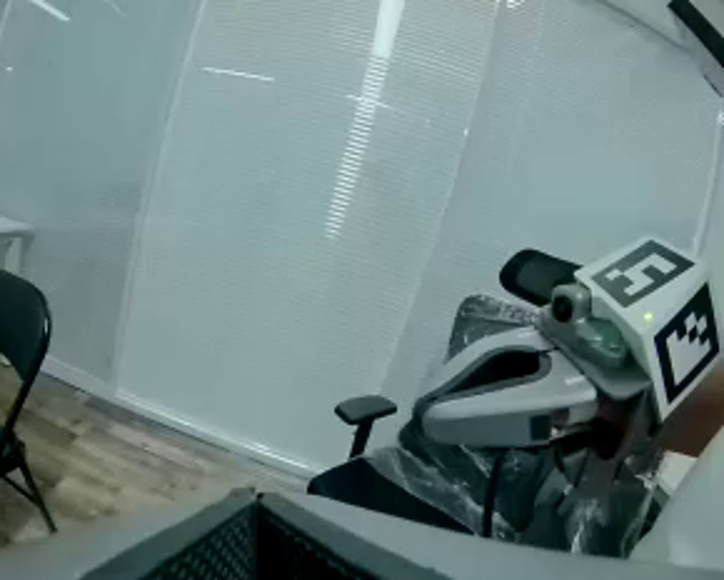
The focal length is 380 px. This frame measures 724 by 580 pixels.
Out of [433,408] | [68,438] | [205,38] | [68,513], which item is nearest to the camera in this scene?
[433,408]

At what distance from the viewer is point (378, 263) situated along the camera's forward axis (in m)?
1.478

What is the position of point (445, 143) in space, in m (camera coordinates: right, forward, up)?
(0.332, 1.435, 0.551)

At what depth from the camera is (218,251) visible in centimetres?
141.9

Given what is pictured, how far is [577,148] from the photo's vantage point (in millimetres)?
1461

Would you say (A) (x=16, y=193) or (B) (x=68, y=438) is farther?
(A) (x=16, y=193)

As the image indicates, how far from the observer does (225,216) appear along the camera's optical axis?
1.401 meters

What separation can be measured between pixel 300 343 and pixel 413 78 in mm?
1129

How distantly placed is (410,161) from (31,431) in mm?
1871

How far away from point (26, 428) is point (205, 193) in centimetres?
124.7

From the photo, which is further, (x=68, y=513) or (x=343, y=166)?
(x=343, y=166)

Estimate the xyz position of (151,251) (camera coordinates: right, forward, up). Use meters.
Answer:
(-0.870, 1.394, 0.176)

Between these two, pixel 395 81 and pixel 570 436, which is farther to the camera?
pixel 395 81

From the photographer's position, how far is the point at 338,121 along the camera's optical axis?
4.562 feet

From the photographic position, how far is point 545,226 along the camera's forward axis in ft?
4.912

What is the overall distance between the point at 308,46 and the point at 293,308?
3.431 feet

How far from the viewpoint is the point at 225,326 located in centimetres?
146.9

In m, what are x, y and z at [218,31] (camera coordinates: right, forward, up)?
(-0.518, 1.294, 1.076)

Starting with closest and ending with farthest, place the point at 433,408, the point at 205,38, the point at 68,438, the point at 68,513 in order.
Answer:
the point at 433,408 < the point at 68,513 < the point at 68,438 < the point at 205,38

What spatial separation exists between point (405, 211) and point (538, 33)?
0.936 meters

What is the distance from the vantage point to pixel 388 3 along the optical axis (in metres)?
1.331

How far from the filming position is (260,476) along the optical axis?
4.825 ft

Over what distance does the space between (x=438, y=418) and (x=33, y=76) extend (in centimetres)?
217.1
